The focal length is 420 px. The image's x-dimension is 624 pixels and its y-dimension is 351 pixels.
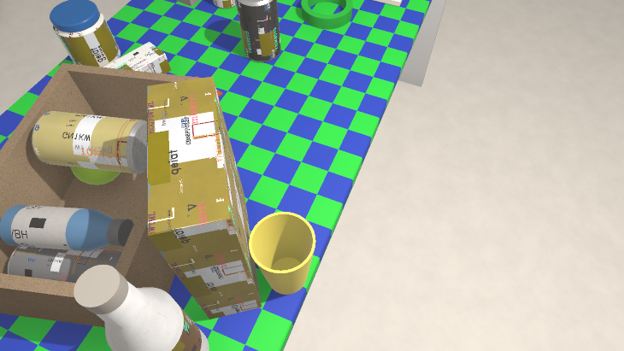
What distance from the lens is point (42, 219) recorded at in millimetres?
478

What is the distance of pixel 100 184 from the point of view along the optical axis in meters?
0.593

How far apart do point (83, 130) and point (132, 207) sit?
0.445ft

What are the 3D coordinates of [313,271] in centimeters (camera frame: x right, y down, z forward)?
(0.2, 12.2, 54.8)

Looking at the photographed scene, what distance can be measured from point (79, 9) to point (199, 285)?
1.718 ft

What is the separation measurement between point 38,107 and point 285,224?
345 millimetres

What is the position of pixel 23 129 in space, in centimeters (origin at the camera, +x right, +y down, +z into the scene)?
(-34.6, -5.6, 52.2)

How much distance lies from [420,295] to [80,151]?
91.3 centimetres

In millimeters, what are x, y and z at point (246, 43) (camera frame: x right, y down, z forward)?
(-113, -230, 733)

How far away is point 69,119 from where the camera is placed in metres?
0.512

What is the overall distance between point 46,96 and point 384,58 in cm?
53.0

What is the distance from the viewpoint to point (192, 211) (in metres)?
0.333

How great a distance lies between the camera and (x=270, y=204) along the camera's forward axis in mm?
601

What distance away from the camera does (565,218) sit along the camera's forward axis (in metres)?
1.256

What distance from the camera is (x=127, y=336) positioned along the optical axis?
34.5 centimetres

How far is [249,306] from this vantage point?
50.8 cm

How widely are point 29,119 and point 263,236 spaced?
12.74 inches

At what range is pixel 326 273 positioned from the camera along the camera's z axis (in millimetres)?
1170
